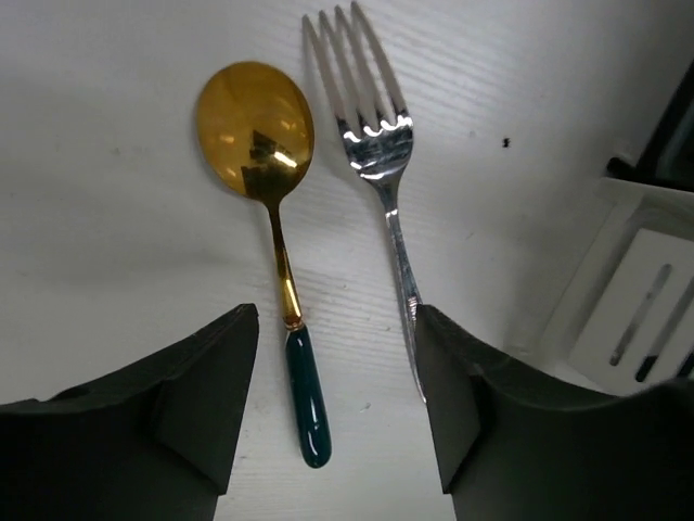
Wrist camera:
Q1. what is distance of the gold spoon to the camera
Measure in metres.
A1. 0.147

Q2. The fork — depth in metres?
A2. 0.159

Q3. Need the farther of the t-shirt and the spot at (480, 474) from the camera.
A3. t-shirt not found

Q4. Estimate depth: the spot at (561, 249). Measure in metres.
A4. 0.218

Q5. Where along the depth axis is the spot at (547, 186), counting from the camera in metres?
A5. 0.201

